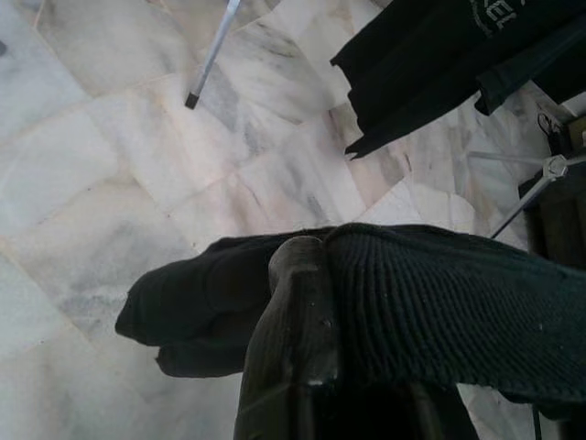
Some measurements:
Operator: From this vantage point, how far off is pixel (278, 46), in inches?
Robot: ~43.3in
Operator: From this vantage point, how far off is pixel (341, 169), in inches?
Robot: ~42.5in
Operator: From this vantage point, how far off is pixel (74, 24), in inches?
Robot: ~30.5in
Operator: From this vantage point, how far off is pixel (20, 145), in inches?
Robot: ~25.6in
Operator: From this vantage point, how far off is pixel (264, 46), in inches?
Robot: ~41.9in
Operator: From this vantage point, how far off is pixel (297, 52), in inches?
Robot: ~44.7in
